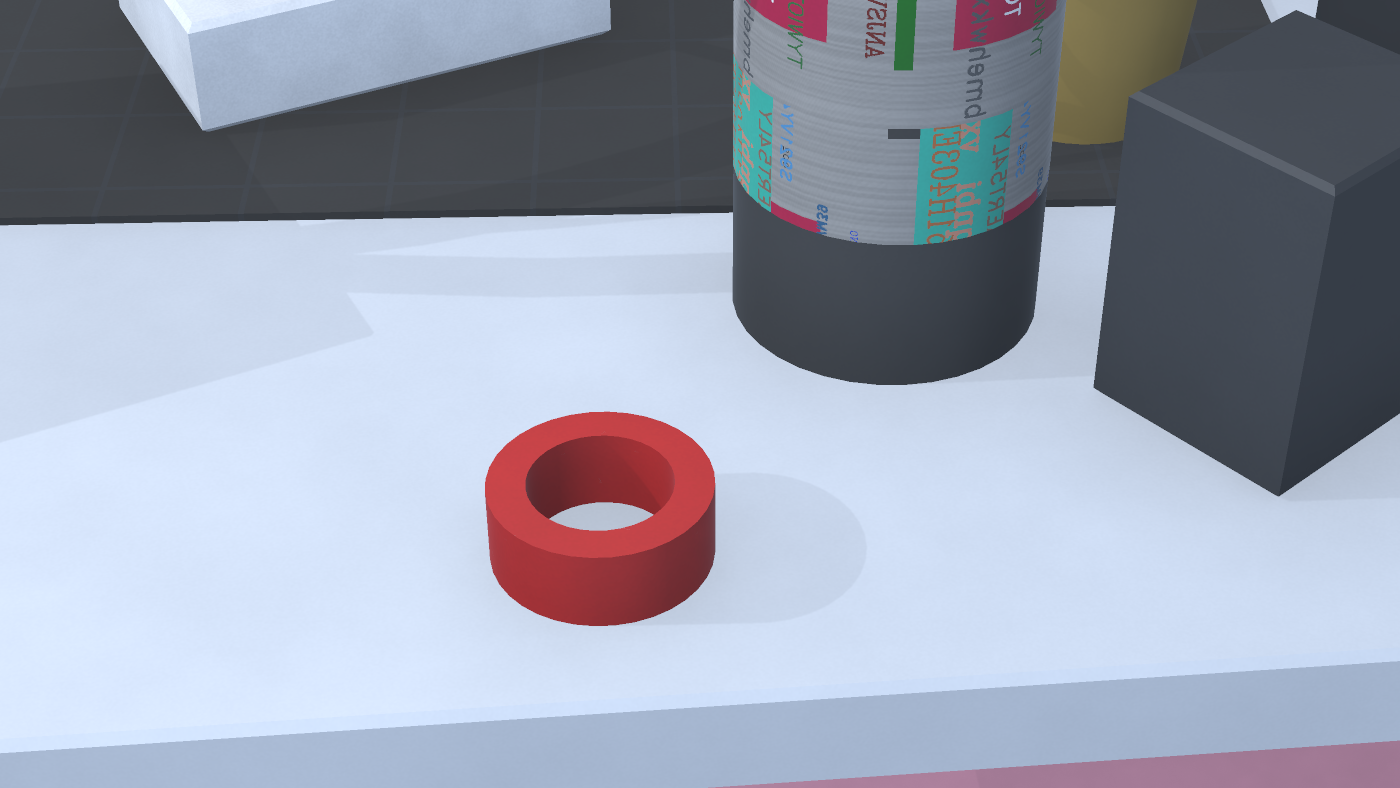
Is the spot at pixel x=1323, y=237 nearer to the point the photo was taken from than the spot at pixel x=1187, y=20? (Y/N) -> Y.
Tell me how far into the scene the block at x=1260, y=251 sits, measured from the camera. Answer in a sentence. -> I'd say 49.9 cm.
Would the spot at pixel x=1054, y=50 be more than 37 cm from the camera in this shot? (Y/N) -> Y.
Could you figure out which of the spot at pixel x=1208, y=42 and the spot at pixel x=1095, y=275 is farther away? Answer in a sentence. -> The spot at pixel x=1208, y=42 is more distant.
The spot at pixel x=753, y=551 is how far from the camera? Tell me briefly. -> 51.3 cm.
